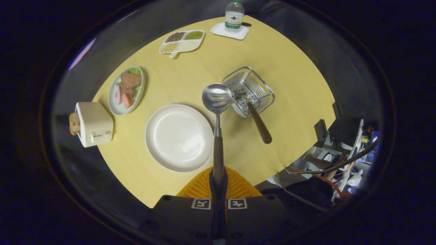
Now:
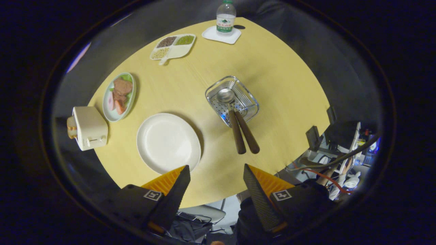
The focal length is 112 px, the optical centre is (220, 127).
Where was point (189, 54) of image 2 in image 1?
[199, 49]
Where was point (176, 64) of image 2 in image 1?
[186, 57]
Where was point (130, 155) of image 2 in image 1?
[137, 150]
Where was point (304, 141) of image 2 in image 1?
[313, 134]
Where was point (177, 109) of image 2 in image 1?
[188, 101]
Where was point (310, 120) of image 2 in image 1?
[318, 114]
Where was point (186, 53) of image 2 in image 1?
[197, 47]
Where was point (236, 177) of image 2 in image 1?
[248, 170]
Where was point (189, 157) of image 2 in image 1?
[202, 150]
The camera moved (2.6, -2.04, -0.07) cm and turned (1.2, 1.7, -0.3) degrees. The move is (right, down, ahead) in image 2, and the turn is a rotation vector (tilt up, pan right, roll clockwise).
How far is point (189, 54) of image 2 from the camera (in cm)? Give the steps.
Same point in image 1: (199, 49)
Lens distortion: too large to triangulate
Depth ~ 29.2 cm
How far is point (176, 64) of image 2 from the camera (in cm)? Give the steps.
Same point in image 1: (186, 57)
Lens distortion: too large to triangulate
Depth ~ 29.2 cm
